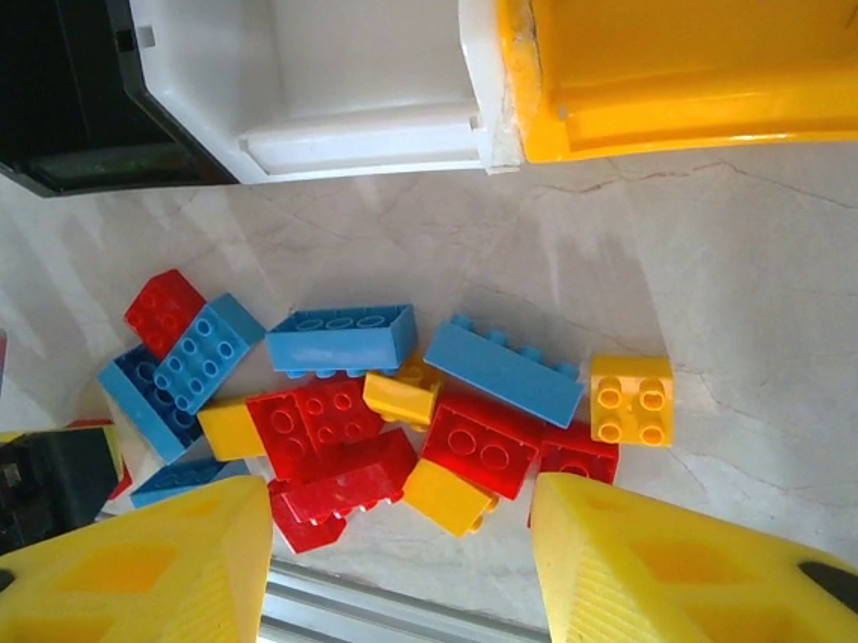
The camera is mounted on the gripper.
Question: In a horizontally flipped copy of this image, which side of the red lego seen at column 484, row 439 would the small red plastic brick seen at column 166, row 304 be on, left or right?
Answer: right

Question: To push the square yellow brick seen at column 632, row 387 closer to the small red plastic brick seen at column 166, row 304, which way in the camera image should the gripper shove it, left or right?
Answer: left

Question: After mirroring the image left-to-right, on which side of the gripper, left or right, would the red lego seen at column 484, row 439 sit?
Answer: left

